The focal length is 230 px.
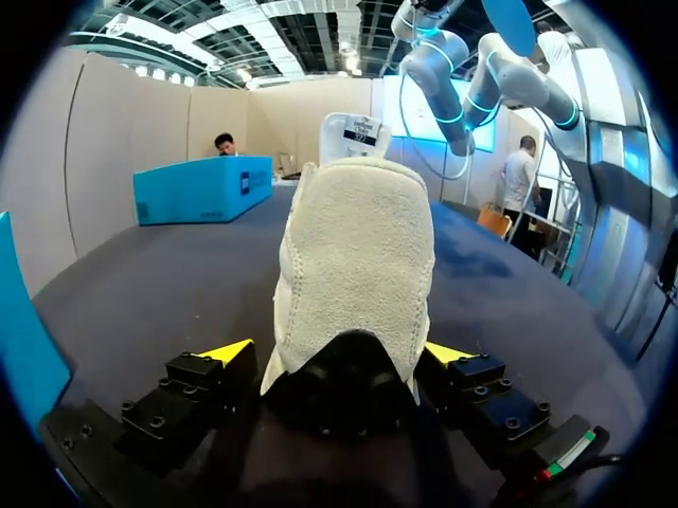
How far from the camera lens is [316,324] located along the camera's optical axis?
0.060 meters

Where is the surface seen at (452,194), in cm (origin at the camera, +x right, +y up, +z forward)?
(117.7, 66.4, 198.9)

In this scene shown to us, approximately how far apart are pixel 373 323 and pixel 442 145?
92.31 inches

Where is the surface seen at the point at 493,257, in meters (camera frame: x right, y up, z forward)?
(0.280, 0.003, 0.331)

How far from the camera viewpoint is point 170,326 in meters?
0.149

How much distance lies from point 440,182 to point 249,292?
2.294 meters

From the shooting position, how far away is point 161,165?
5.023 ft

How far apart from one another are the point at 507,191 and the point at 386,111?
1377 millimetres

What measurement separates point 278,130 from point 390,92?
4.248 feet

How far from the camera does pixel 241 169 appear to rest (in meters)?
0.456

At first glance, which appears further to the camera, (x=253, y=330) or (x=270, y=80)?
(x=270, y=80)

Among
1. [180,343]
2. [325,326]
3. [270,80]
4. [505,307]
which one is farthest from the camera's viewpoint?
[270,80]

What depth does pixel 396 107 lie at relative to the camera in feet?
5.547

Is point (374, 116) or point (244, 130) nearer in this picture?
point (374, 116)

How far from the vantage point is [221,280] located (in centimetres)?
22.5

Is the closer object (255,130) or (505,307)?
(505,307)

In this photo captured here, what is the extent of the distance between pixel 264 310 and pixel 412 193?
16.7cm

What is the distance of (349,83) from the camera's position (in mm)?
1861

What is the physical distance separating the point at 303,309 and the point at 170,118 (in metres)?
2.512

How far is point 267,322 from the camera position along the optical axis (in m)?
0.174

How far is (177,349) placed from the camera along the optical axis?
0.422ft

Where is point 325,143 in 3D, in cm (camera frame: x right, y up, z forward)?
(-1.0, 10.8, 18.8)

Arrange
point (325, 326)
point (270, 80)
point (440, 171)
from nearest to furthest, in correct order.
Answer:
point (325, 326) → point (440, 171) → point (270, 80)
